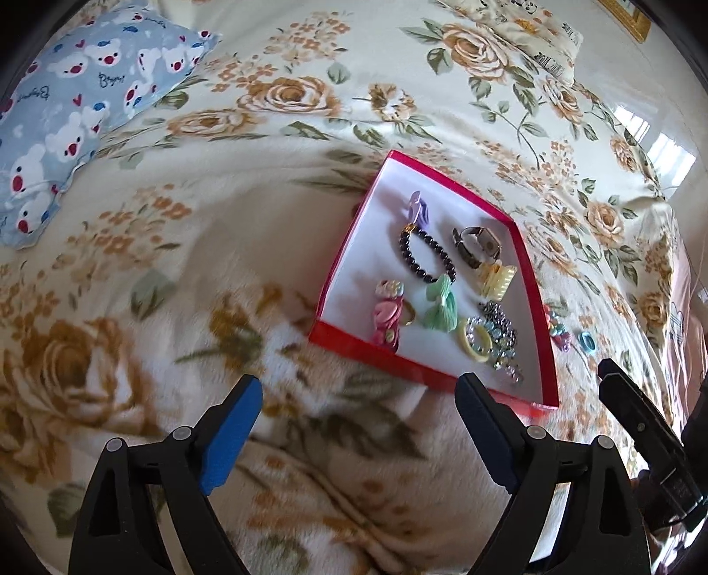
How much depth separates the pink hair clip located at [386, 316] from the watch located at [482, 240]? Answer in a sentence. The depth of the watch located at [482, 240] exceeds that of the pink hair clip located at [386, 316] by 4.9 inches.
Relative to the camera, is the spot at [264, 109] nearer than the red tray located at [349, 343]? nope
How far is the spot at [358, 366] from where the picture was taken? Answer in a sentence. In camera coordinates, the spot at [358, 366] has a depth of 6.8 inches.
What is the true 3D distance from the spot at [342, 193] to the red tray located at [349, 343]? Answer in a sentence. The actual distance between the spot at [342, 193] and the red tray located at [349, 343] is close to 7.0 inches.
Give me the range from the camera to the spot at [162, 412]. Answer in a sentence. The camera sees the spot at [162, 412] at a depth of 5.3 inches.
